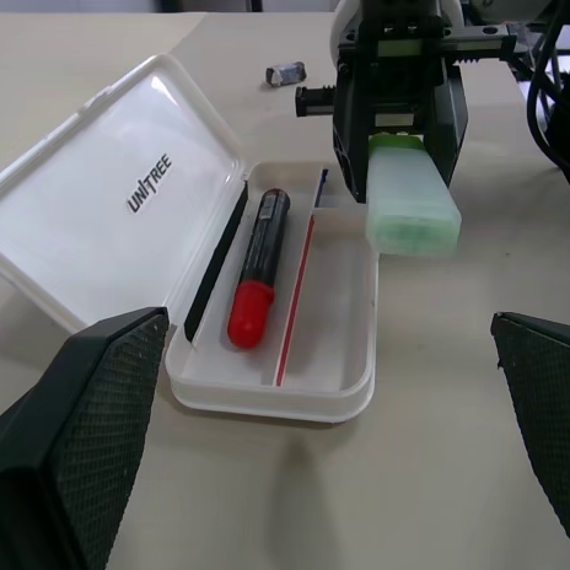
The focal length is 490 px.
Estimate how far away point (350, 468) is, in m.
0.171
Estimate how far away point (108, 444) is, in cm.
7.0
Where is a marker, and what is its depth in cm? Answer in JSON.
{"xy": [254, 294], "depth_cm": 22.2}
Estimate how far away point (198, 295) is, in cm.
22.9
